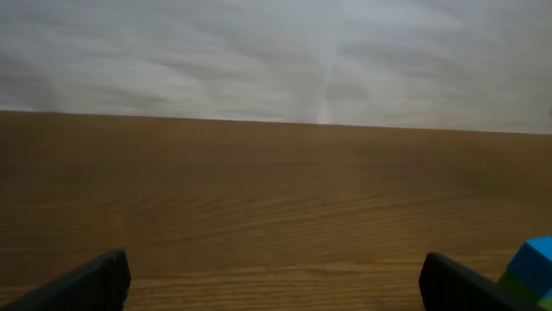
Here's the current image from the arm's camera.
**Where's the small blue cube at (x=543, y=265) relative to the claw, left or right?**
right

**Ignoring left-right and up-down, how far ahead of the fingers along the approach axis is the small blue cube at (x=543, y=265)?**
14.1 cm

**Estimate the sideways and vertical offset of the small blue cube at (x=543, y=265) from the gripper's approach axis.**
right 23.3 cm / down 12.9 cm

